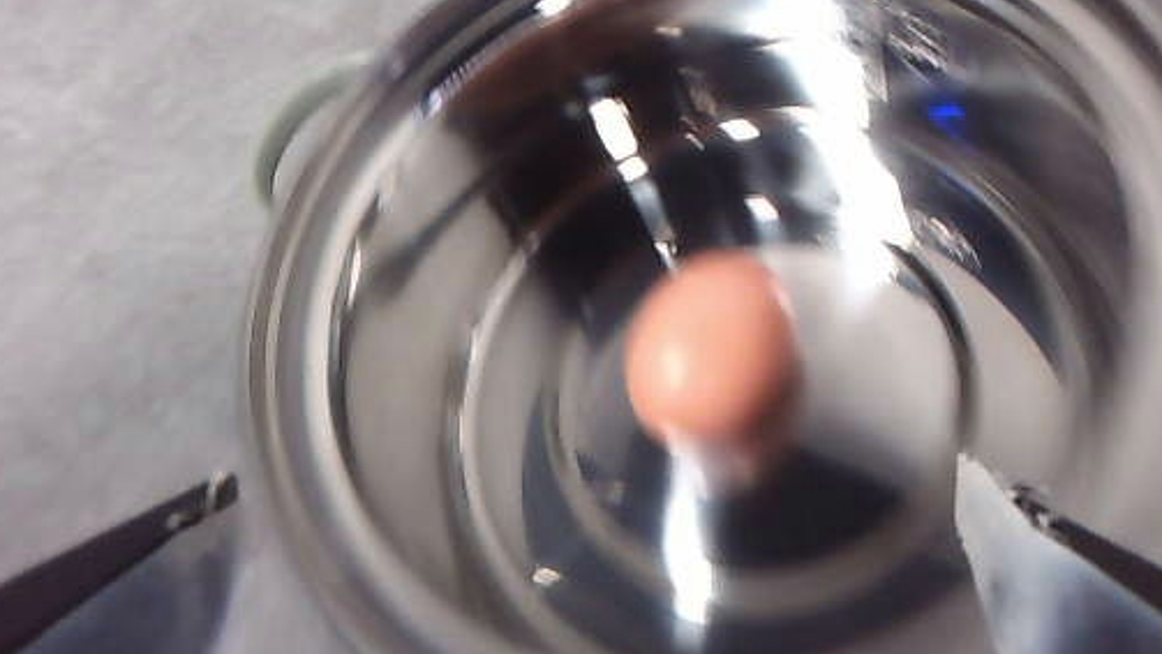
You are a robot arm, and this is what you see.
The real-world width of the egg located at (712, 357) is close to 0.049 m.
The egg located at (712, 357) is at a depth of 0.285 m.
